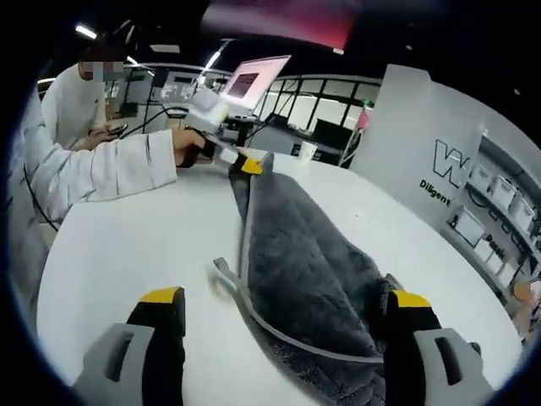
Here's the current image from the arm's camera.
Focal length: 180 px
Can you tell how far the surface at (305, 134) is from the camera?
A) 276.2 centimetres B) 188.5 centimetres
A
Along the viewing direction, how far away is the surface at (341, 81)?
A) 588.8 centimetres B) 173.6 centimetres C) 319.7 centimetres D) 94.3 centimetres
C
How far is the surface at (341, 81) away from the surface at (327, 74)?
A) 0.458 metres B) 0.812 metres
A
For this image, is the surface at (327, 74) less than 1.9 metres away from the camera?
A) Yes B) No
B
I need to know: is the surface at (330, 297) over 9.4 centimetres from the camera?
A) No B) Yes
B
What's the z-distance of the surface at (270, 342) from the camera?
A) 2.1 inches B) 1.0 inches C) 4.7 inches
C
